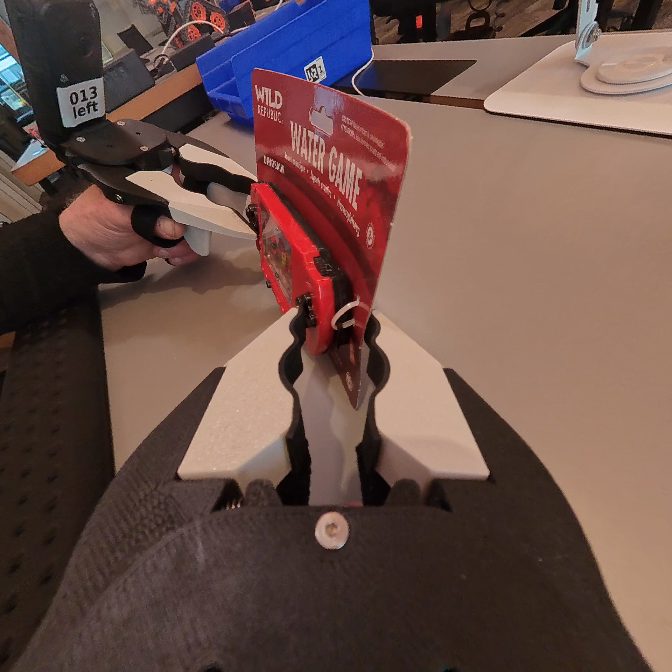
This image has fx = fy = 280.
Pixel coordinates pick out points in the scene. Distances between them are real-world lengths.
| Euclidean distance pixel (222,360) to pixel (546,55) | 529 millimetres |
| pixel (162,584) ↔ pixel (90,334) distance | 359 millimetres |
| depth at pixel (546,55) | 352 millimetres |
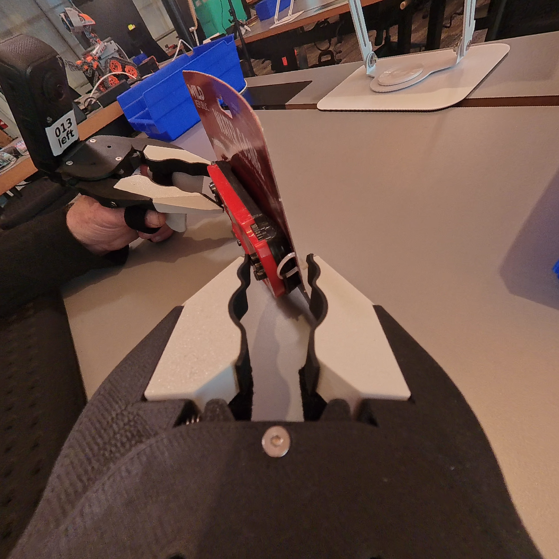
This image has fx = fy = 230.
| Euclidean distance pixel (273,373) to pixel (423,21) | 4149 millimetres |
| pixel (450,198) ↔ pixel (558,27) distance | 1258 millimetres |
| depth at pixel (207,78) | 144 millimetres |
